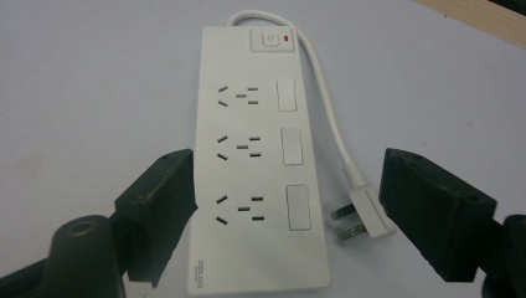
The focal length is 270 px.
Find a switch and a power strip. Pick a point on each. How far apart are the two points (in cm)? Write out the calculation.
Switch: pixel (297, 190), depth ≈ 18.1 cm
Power strip: pixel (258, 251), depth ≈ 16.5 cm
Gap across the image ≈ 4.3 cm
Depth gap = 18.1 − 16.5 = 1.6 cm
Straight-line distance = √(gap across the image² + depth gap²) = √(4.3² + 1.6²) = 4.6 cm
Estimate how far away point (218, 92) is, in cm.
21.2
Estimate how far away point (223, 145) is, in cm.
19.3
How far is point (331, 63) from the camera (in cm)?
25.8
